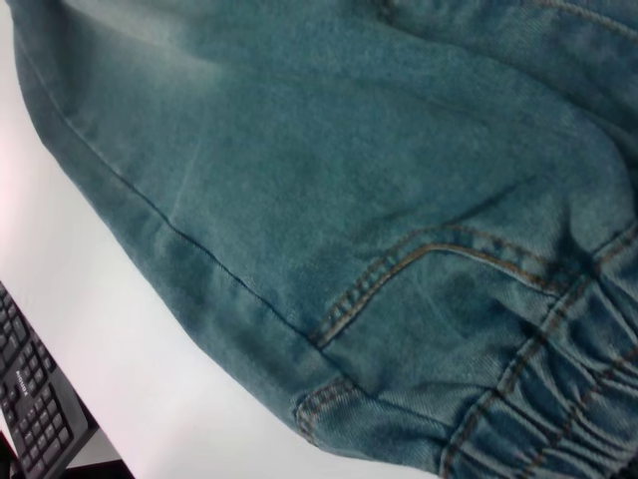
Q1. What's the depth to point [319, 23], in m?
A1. 0.272 metres.

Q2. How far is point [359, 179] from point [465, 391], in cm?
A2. 9.7 centimetres.

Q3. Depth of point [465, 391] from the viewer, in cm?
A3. 22.3 centimetres.

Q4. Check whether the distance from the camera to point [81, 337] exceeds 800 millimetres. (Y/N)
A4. N.

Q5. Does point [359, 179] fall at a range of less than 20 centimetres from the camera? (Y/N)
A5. N.

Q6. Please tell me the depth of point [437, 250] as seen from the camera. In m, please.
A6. 0.236 metres.

